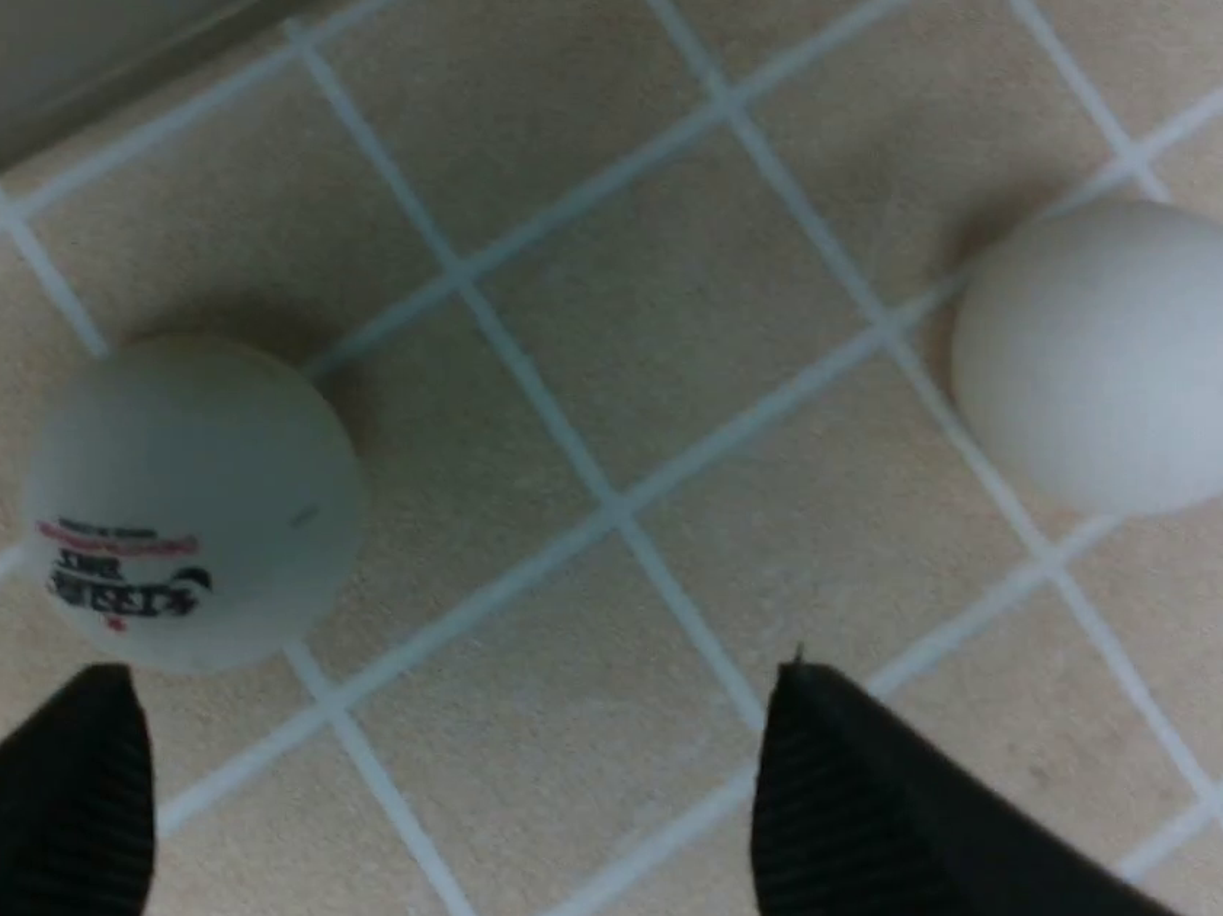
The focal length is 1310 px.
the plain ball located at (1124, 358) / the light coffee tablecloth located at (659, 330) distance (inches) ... 2.3
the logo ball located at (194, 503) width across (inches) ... 1.5
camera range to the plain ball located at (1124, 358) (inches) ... 6.3
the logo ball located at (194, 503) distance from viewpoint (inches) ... 5.5
